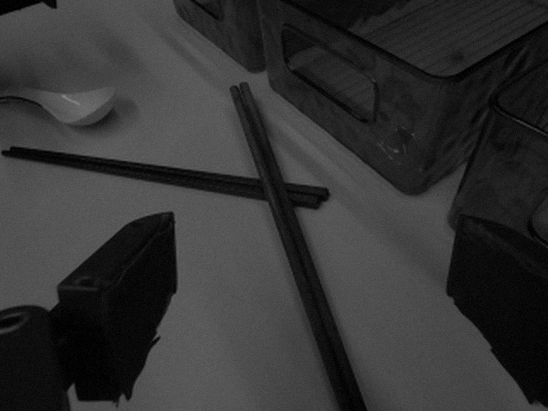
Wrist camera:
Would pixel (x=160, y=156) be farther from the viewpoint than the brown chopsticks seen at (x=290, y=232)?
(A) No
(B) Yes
(B) Yes
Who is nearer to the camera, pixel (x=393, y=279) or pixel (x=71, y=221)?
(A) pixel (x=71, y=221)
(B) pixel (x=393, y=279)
(B) pixel (x=393, y=279)
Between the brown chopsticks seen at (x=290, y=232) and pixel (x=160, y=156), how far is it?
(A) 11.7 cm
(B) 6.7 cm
(A) 11.7 cm
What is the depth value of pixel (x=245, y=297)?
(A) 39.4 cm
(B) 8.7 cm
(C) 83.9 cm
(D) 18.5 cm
(D) 18.5 cm
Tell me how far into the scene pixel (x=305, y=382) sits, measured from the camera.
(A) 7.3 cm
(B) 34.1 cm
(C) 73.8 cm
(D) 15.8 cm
(D) 15.8 cm
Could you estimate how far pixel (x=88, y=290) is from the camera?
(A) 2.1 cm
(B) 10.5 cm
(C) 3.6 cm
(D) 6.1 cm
(D) 6.1 cm
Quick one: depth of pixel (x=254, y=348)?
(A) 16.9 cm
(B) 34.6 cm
(A) 16.9 cm
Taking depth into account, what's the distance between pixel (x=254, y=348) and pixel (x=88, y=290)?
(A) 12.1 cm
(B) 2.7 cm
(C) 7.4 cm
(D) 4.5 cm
(A) 12.1 cm
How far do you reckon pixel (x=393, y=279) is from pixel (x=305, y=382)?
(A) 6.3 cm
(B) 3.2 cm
(A) 6.3 cm
